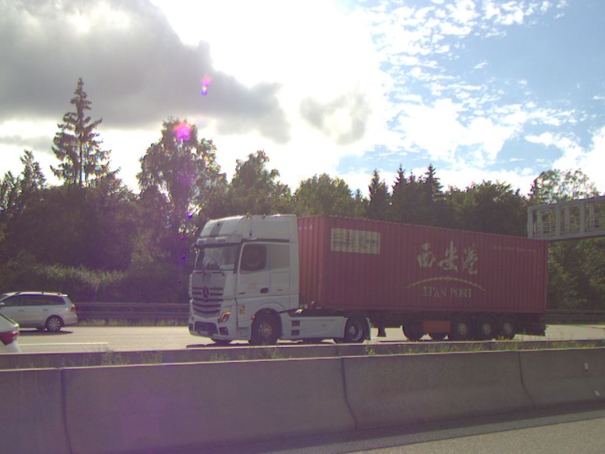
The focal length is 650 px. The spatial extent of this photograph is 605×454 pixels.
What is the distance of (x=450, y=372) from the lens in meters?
9.11

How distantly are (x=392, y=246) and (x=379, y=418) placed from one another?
1551cm

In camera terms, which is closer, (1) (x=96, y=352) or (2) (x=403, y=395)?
(1) (x=96, y=352)

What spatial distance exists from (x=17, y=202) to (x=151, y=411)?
1831 inches

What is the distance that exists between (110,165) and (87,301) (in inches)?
1026

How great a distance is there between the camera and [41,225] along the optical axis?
45200mm

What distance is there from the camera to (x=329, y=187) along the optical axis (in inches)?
2885

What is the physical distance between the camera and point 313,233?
22102 millimetres

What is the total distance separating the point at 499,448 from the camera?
6.86m

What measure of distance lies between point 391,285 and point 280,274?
4907 millimetres

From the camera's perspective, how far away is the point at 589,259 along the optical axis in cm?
7727

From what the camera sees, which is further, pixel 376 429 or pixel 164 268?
pixel 164 268

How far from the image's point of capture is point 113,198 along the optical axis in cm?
5730

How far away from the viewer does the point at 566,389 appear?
10597mm

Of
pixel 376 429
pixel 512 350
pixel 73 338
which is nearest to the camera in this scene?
pixel 376 429

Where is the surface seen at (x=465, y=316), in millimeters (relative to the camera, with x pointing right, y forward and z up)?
(5964, 25813, -3273)

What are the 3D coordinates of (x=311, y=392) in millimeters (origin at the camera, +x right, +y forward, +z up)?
(92, 7433, -1808)

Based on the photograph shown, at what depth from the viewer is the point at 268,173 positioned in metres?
60.3

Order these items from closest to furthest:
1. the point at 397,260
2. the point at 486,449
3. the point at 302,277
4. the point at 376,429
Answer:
the point at 486,449 → the point at 376,429 → the point at 302,277 → the point at 397,260

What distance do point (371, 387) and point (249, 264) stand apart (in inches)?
447

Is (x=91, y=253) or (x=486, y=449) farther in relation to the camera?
(x=91, y=253)

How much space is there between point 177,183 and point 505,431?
4806 centimetres

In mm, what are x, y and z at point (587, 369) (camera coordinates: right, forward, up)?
(4480, 11332, -2245)
